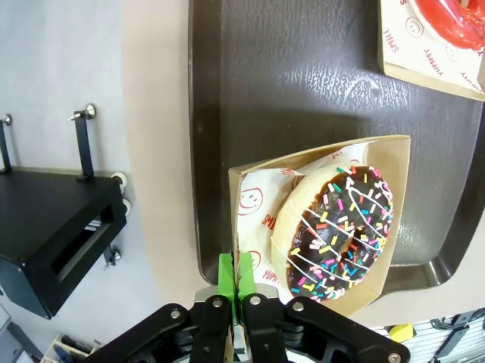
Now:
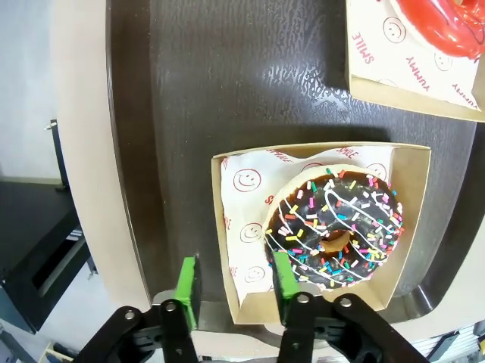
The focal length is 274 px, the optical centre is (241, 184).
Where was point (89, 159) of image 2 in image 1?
[153, 123]
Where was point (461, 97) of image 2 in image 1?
[468, 82]
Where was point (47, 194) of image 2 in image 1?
[68, 184]
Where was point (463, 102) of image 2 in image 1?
[470, 86]
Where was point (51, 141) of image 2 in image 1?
[73, 132]
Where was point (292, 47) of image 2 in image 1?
[337, 37]
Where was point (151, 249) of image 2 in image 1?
[207, 206]
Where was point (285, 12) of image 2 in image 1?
[331, 9]
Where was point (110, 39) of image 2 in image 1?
[192, 17]
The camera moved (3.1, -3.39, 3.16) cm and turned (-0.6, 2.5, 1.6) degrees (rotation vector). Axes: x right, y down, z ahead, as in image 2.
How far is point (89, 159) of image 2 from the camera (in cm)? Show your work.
In image 1: (153, 123)
Lens distortion: too large to triangulate
Estimated depth ~ 19.2 cm
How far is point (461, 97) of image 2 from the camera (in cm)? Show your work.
In image 1: (468, 82)
Lens distortion: too large to triangulate
Estimated depth ~ 14.4 cm
